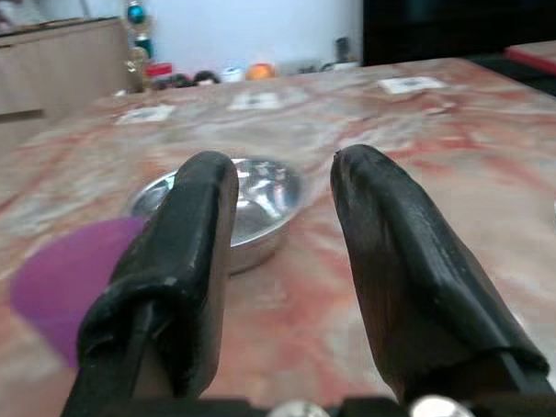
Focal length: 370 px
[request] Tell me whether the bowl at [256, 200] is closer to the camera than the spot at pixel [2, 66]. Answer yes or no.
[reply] Yes
